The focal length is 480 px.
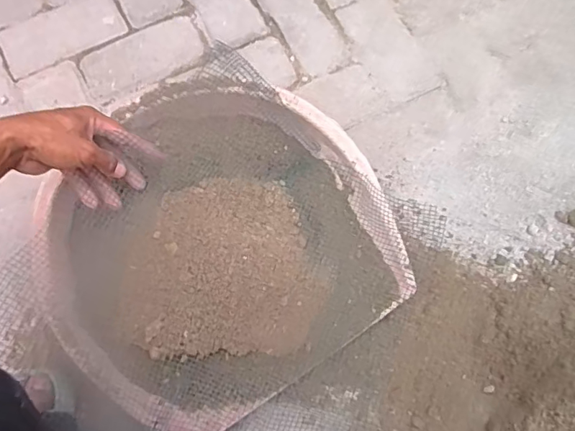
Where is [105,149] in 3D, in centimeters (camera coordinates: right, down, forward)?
(-20.2, -7.3, 54.5)

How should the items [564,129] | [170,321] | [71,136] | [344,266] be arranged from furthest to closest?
[564,129], [344,266], [170,321], [71,136]

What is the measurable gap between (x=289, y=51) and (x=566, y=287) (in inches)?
22.22

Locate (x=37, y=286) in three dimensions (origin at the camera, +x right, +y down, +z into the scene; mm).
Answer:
(-368, 106, 709)

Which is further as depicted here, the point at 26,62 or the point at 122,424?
the point at 26,62

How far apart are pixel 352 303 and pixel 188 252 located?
0.23 metres

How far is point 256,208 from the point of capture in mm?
627

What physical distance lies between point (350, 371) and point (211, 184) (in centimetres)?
30.8

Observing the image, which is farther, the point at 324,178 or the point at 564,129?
the point at 564,129

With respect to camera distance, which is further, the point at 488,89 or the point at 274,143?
the point at 488,89

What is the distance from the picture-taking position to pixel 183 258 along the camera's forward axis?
566 millimetres

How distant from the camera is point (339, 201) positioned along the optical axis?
68.5 centimetres

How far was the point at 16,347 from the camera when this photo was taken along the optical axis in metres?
0.69

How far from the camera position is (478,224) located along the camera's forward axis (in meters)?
0.72

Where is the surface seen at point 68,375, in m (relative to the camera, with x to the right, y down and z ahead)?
(-0.287, 0.211, 0.624)

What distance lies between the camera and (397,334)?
64.5 cm

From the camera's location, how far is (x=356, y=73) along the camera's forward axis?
81.9 cm

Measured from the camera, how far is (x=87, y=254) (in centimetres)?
61.2

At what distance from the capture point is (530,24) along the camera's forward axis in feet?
2.79

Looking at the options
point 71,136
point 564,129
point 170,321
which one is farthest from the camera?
point 564,129

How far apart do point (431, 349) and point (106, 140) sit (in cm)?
48.7

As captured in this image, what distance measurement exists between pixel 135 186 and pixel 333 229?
262 mm

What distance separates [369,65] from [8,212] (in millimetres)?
626
